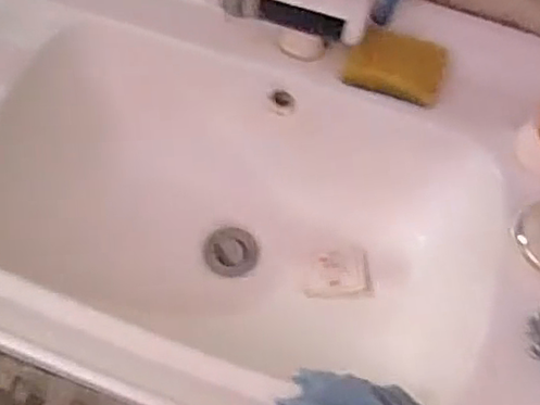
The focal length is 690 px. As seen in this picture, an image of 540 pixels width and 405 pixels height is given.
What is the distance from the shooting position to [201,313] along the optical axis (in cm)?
72.4

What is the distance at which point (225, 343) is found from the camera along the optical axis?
725mm

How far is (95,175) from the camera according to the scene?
0.69 m

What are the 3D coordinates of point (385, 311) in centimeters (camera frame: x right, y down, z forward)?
(11.8, 11.1, 70.5)

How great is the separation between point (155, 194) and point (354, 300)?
0.23m

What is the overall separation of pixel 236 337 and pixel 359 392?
0.776 ft

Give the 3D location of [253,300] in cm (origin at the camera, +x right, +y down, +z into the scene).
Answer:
(-1.7, 10.4, 72.9)

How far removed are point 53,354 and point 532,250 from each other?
40.0 centimetres

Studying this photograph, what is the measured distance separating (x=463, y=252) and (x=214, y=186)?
0.857ft

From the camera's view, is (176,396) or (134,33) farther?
(134,33)

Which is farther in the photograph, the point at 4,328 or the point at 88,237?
the point at 88,237

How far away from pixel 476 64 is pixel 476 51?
0.040ft

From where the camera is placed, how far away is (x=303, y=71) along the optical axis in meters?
0.70

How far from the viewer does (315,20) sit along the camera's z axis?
676 millimetres

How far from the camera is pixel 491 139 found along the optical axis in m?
0.65

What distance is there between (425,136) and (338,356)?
0.793 feet

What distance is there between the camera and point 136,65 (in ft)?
2.23

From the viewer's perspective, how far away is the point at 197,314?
2.377 ft

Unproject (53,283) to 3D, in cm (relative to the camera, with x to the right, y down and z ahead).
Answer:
(-21.3, 8.0, 67.6)

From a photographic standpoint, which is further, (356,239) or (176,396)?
(356,239)

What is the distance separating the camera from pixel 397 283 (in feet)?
2.30
